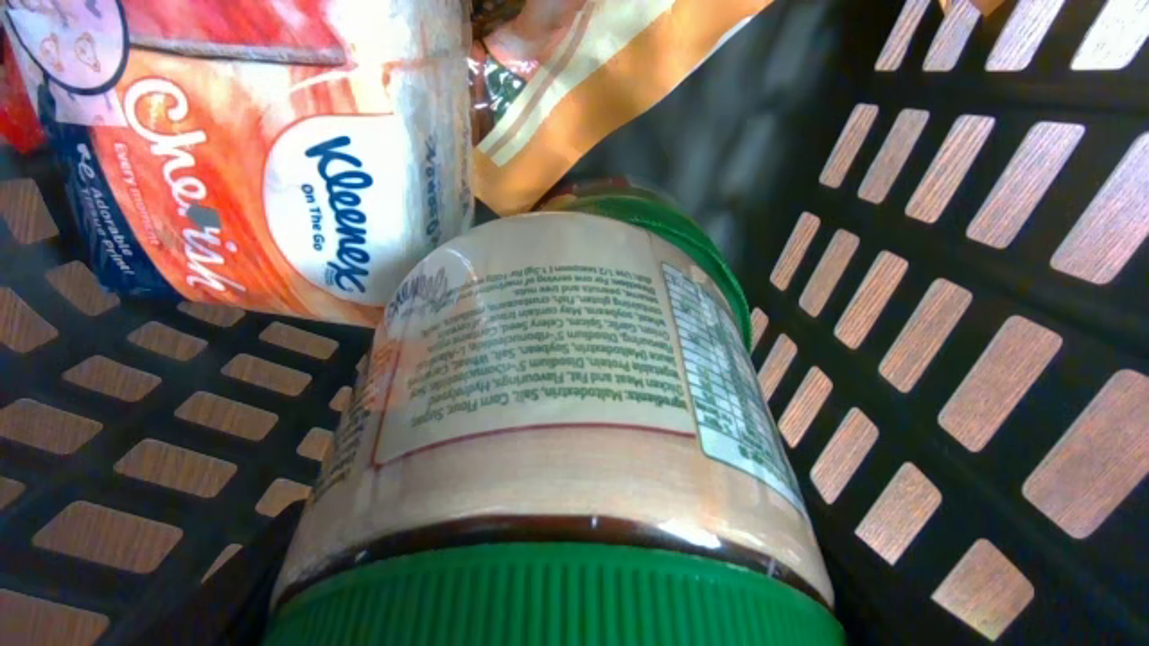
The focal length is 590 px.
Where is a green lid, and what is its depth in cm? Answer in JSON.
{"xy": [512, 593], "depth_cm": 5.3}
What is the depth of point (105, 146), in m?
0.108
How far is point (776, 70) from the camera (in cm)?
19.7
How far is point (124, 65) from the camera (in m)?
0.100
